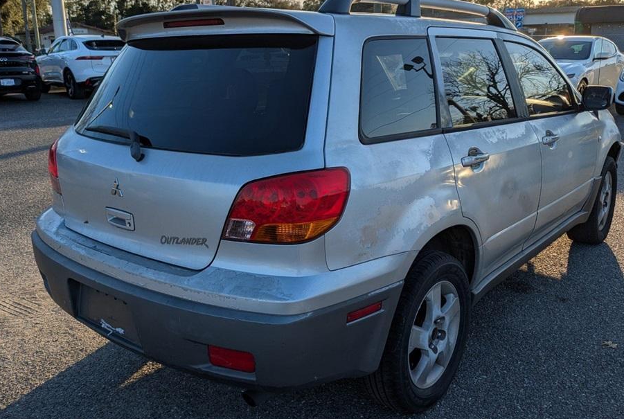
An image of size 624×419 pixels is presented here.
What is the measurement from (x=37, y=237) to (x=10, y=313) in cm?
105

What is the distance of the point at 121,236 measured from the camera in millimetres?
2430

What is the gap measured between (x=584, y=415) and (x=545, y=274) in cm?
177

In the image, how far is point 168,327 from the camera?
7.14ft

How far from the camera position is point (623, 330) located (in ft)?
11.5

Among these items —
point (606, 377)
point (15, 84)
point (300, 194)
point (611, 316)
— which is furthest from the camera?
point (15, 84)

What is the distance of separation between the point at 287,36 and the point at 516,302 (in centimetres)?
252

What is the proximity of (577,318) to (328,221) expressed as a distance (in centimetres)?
233

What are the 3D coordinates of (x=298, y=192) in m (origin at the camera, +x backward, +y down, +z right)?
(-2.07, -0.06, -0.05)

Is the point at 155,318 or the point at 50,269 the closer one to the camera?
the point at 155,318

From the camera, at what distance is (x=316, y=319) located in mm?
2050

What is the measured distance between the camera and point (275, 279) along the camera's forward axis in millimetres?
2048

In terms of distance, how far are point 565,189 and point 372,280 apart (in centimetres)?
228

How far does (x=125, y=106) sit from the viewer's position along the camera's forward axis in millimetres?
2667

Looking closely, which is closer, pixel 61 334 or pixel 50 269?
pixel 50 269

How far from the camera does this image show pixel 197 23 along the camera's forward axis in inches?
97.7

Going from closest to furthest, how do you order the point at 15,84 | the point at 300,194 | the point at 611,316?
the point at 300,194, the point at 611,316, the point at 15,84

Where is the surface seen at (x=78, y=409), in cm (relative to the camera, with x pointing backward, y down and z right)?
(-272, 94, -110)

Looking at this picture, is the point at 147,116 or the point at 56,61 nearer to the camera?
the point at 147,116

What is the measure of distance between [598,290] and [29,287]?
396 cm

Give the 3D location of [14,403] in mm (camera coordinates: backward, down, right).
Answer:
(-2770, 925, -1418)

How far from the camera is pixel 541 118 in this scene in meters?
3.62

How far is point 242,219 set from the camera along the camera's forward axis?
6.87 ft
